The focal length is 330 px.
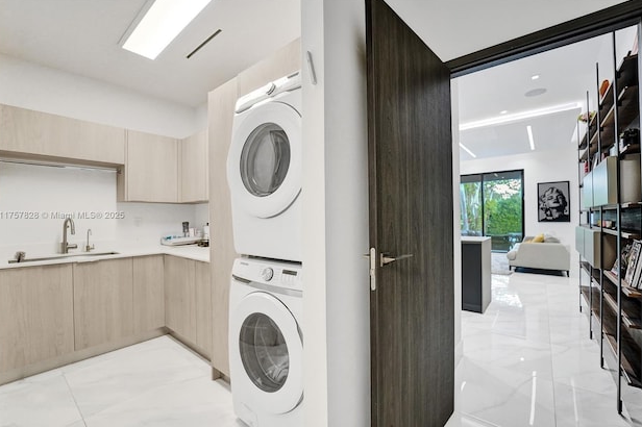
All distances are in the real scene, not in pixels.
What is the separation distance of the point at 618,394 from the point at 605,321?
2.35 feet

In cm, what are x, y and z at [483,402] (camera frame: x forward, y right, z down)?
(199, 99, 116)

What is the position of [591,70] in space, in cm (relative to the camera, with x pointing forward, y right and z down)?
(345, 285, -151)

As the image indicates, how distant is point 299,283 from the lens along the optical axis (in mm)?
1454

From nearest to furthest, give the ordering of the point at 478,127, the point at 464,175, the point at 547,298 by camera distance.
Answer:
the point at 547,298
the point at 478,127
the point at 464,175

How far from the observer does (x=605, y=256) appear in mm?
2202

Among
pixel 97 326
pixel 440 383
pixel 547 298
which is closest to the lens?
pixel 440 383

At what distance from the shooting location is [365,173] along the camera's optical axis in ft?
4.87

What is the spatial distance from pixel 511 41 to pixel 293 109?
1245mm

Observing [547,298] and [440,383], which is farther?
[547,298]

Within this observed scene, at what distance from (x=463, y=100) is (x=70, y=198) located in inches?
182

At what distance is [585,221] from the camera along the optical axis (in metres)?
4.20

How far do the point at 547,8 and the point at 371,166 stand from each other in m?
1.33

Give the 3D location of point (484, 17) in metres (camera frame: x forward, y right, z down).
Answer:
(1.82, 0.90, -1.08)

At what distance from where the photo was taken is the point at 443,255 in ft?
5.89

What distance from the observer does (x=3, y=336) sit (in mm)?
2284

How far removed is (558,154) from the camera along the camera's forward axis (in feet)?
24.3

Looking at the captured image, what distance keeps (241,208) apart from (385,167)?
2.82 ft

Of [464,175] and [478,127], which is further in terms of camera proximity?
[464,175]

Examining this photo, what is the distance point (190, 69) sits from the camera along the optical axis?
9.87 ft

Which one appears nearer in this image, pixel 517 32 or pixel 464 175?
pixel 517 32

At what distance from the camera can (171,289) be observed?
9.75 ft

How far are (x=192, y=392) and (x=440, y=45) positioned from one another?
2.72 m
